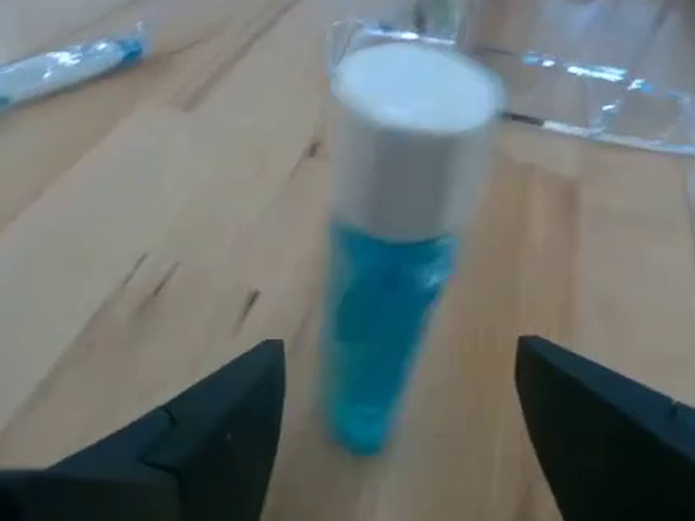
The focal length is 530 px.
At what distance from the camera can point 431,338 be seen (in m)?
0.152

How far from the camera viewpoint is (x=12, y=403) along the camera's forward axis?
12.8 cm

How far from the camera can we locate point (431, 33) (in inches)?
9.85

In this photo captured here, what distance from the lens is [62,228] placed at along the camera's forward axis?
0.541 ft

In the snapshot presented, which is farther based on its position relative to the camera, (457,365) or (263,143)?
(263,143)

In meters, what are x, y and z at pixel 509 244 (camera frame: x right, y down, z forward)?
(0.056, -0.006, 0.181)

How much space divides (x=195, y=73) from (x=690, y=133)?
0.746 feet

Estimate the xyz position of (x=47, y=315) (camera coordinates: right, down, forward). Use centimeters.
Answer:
(-8.2, 1.5, 14.5)

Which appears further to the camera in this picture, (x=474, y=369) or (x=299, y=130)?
(x=299, y=130)

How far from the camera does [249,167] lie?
192 millimetres

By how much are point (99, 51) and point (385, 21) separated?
13.2cm

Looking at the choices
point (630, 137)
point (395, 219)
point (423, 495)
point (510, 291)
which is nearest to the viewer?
point (395, 219)

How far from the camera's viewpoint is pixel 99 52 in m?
0.214

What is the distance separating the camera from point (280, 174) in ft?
0.630

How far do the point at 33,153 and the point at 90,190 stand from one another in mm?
30

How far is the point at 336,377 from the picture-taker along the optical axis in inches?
4.43

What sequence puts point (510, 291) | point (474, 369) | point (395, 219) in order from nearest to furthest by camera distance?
point (395, 219)
point (474, 369)
point (510, 291)

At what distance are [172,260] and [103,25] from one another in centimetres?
15.4

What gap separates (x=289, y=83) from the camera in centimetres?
23.1

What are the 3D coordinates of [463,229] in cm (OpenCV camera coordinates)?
(4.0, -1.1, 18.3)

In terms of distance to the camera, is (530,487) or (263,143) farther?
(263,143)

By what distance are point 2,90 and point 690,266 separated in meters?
0.258

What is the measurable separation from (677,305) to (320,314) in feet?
0.386
